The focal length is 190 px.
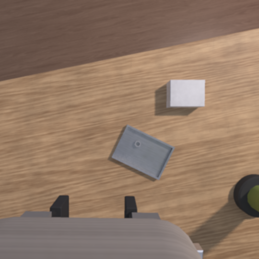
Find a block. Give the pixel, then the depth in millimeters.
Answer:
[185,93], 389 millimeters

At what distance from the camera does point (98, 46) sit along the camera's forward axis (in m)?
1.069

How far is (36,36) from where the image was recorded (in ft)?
3.441

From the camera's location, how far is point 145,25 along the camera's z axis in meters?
1.080

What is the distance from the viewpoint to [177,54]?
41.7 cm

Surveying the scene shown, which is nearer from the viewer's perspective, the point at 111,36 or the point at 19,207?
the point at 19,207

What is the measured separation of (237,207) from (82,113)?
1.328 ft

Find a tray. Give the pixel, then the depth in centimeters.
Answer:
(143,155), 41.7 centimeters

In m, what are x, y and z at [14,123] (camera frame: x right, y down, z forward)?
(-0.257, -0.013, 0.403)

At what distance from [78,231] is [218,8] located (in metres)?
1.362

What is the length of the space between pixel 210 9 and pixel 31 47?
104.3cm

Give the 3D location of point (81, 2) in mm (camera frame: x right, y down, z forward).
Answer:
(-277, -725, 1057)

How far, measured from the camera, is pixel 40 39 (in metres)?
1.051

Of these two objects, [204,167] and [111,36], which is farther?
[111,36]

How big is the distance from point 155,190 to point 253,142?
23.9cm

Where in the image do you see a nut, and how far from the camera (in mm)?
(137, 145), 409 mm

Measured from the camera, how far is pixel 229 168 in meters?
0.431

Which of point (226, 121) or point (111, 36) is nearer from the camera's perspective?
point (226, 121)

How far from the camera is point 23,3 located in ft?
3.409

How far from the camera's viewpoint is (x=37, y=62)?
1054 mm
